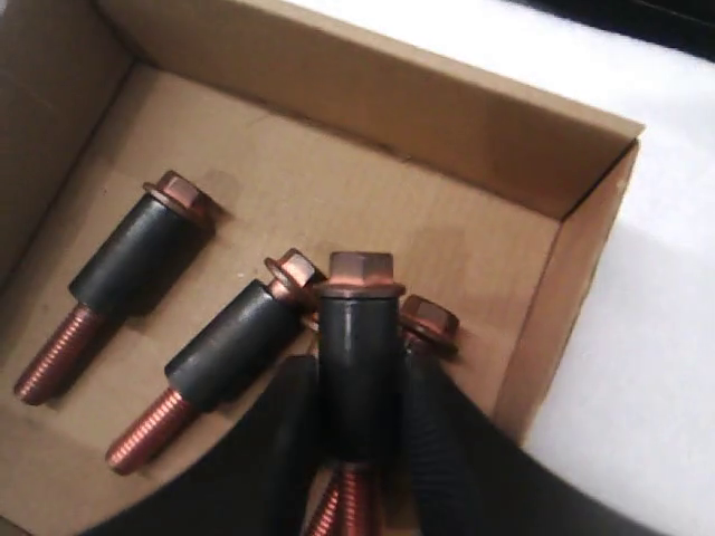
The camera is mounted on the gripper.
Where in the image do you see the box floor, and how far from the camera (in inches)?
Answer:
(336, 190), 7.3 in
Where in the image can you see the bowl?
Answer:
Not in the image.
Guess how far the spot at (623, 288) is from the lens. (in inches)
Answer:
6.7 in.
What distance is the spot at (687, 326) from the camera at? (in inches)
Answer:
6.5 in.
